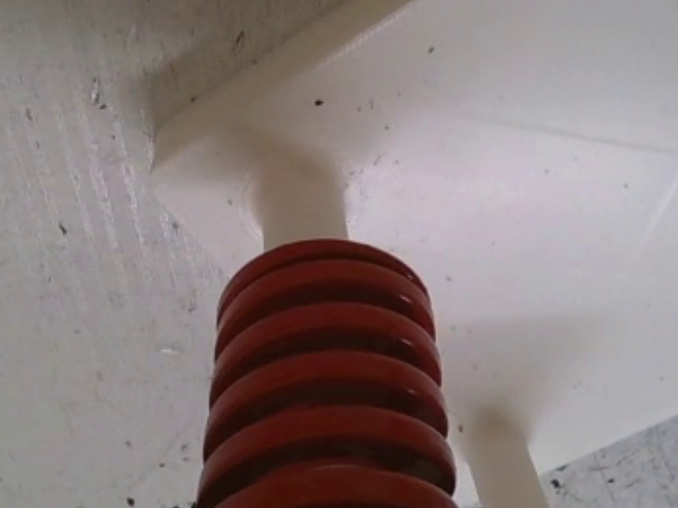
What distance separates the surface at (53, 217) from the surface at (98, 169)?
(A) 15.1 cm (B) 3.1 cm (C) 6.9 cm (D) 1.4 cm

(D) 1.4 cm

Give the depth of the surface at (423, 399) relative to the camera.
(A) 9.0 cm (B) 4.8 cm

(A) 9.0 cm

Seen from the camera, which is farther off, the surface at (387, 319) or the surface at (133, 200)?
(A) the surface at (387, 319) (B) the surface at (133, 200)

(B) the surface at (133, 200)

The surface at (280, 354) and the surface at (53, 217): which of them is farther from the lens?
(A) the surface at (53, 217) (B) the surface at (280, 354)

(A) the surface at (53, 217)

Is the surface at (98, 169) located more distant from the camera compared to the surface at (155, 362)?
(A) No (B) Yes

(A) No

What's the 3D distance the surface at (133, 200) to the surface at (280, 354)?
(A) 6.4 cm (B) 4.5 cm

(A) 6.4 cm

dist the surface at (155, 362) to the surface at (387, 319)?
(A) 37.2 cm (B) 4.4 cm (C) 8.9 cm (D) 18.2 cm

(C) 8.9 cm

